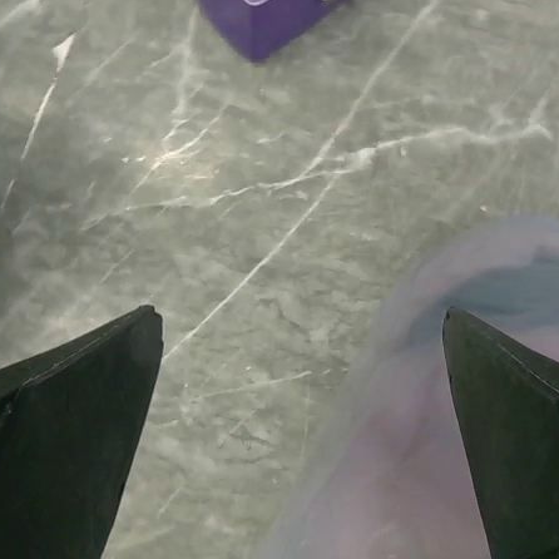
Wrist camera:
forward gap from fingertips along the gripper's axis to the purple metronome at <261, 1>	22.8 cm
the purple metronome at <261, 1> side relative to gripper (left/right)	left
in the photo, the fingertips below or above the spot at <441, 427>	above
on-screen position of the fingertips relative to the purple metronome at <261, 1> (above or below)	below
